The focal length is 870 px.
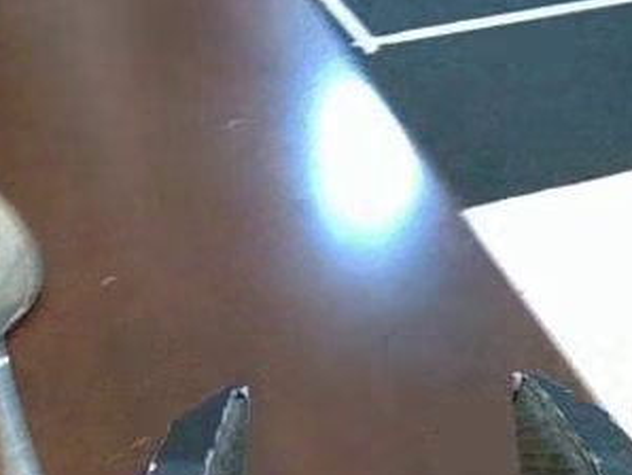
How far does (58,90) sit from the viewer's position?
1.171 feet

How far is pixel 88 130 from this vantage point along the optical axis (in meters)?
0.333

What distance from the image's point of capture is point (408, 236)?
0.915 feet

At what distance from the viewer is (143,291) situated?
0.264 meters

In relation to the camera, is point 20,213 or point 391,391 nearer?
point 391,391

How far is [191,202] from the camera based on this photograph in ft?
0.973

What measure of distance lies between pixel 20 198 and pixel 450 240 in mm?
148

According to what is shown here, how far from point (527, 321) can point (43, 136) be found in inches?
7.61

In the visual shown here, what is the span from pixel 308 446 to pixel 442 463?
0.034 meters

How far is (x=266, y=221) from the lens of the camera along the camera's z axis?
0.943 feet

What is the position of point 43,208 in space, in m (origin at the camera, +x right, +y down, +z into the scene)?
(-0.093, -0.010, 0.296)

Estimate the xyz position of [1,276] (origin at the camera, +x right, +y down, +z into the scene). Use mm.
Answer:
(-93, 12, 254)

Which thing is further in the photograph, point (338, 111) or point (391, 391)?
point (338, 111)

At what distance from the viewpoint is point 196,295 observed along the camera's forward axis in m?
0.262

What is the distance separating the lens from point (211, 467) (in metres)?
0.085

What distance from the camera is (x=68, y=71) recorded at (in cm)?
37.0

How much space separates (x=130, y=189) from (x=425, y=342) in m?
0.121

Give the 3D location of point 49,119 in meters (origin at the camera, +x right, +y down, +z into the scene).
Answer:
(-0.103, -0.045, 0.339)

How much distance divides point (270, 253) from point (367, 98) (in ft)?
0.328

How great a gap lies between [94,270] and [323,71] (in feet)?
0.468
